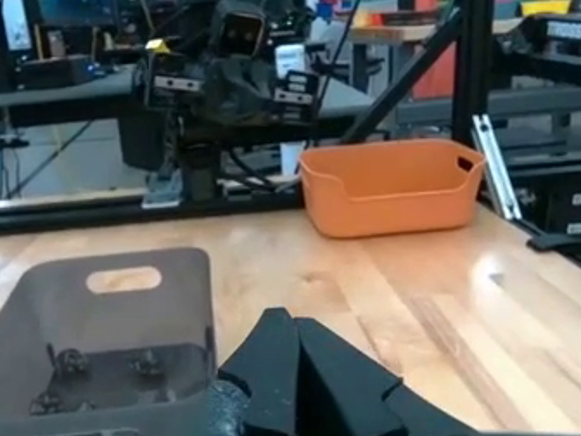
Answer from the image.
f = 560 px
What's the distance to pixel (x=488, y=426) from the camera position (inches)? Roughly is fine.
Pixel (x=488, y=426) sits about 14 in away.
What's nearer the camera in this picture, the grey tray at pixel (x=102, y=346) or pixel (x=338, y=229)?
The grey tray at pixel (x=102, y=346) is nearer the lens.
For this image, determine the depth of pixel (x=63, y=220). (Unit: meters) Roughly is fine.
Approximately 0.74 m.
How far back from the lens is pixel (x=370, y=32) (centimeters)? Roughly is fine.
Close to 260 cm.
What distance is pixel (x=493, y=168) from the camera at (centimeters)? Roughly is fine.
74 cm from the camera.
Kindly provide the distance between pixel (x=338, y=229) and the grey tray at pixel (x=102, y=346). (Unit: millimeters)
Estimated: 312 mm.
